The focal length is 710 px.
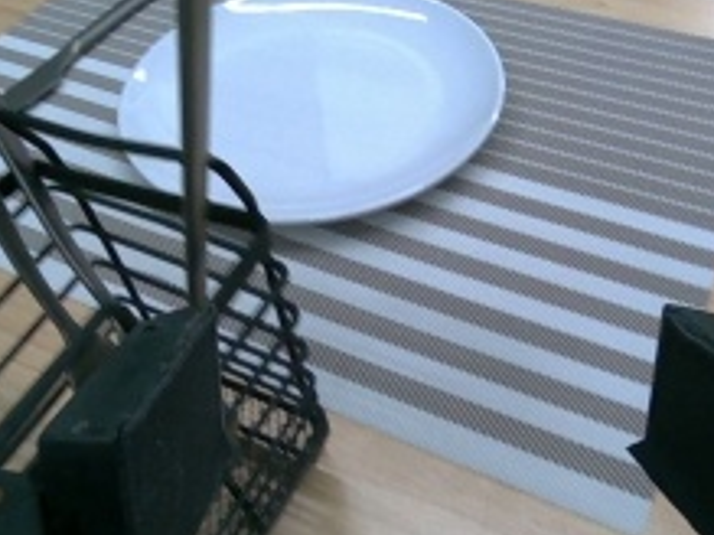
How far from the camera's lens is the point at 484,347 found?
0.284 meters

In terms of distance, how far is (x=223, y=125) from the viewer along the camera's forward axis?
1.260 ft

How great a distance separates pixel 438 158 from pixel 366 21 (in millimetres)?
132

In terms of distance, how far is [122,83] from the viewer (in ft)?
1.396

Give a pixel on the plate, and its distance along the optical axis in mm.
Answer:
(321,83), 401 mm

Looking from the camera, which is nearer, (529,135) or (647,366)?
(647,366)

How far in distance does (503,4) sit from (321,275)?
0.235 metres

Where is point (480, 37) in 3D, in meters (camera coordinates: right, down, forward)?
(0.068, -0.125, 0.392)

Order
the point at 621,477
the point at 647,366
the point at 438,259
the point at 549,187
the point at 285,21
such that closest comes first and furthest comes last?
the point at 621,477 < the point at 647,366 < the point at 438,259 < the point at 549,187 < the point at 285,21

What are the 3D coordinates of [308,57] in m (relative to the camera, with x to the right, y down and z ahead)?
(-0.028, -0.120, 0.416)

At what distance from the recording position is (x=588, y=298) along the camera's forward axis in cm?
29.5

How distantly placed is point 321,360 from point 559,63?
22.9 centimetres

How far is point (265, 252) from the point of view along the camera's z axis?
16.4cm

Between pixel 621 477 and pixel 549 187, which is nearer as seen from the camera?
pixel 621 477

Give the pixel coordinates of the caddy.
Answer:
(8, 347)

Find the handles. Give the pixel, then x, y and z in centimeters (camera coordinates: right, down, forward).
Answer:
[193,102], at (-3.0, -3.0, 13.4)

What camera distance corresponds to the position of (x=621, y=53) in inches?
15.83

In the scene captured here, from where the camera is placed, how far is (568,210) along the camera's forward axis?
329mm

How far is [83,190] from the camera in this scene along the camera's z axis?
0.192m

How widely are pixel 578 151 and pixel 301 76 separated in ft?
0.521
